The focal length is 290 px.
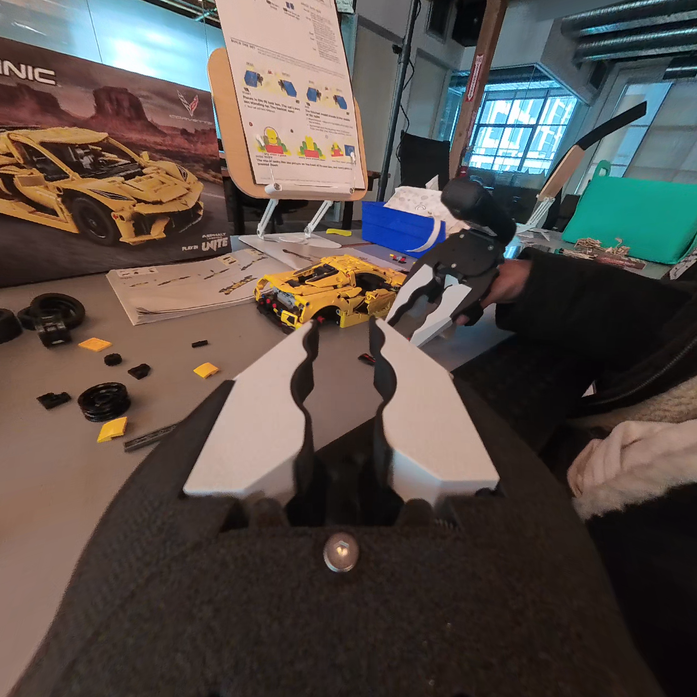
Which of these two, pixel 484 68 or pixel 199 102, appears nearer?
pixel 199 102

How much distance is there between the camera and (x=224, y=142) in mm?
520

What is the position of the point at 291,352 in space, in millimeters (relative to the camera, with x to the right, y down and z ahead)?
(-21, 2, 107)

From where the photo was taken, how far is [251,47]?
1.729 ft

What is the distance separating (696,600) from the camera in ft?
0.413

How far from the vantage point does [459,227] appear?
75.0 centimetres

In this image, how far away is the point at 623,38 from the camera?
161.52 inches

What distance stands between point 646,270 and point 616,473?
117.6 centimetres

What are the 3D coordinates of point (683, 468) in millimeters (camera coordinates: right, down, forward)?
(184, 66, 161)

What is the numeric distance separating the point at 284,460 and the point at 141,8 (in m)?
4.648

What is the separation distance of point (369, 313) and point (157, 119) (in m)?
0.437

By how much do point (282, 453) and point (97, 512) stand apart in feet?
0.600

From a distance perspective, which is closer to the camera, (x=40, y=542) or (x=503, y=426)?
(x=503, y=426)

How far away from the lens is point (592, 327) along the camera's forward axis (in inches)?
12.57

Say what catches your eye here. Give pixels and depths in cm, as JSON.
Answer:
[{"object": "instruction booklet", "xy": [181, 290], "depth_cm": 43.1}, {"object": "yellow lego car", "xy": [328, 288], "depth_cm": 38.2}, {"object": "stand", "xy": [290, 98], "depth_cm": 58.1}, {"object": "grey table", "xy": [56, 490], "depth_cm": 18.1}, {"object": "blue bin", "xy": [399, 226], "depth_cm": 76.2}]

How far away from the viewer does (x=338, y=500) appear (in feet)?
0.573

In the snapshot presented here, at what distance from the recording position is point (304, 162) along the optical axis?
61.1 cm

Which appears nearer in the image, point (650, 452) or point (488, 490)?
point (488, 490)
